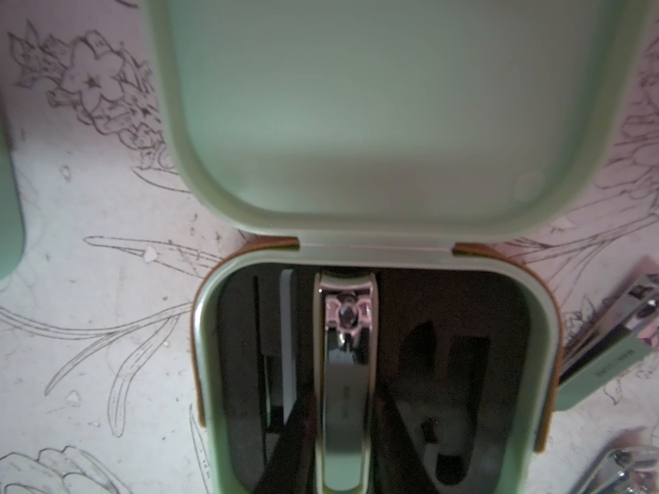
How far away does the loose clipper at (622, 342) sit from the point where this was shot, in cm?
8.5 cm
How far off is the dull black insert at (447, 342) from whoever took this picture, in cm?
8.7 cm
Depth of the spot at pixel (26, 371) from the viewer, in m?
0.123 m
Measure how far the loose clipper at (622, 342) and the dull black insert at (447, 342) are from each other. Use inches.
2.2 in
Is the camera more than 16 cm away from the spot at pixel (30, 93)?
nope
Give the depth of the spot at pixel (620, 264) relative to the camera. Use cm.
8.8 cm
